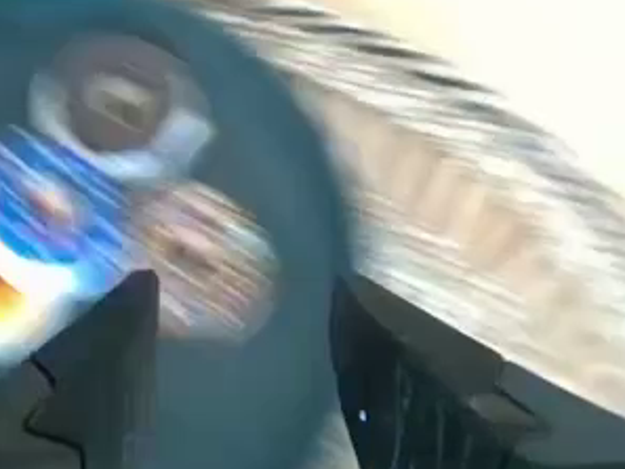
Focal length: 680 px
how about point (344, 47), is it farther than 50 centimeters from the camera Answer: No.
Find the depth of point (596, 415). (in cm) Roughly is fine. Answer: 7 centimeters.
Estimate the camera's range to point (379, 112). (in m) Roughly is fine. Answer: 0.25 meters.
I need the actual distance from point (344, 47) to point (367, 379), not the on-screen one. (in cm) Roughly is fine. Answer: 18 centimeters.
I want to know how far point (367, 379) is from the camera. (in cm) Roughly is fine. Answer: 9 centimeters.
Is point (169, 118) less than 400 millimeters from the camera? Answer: Yes.
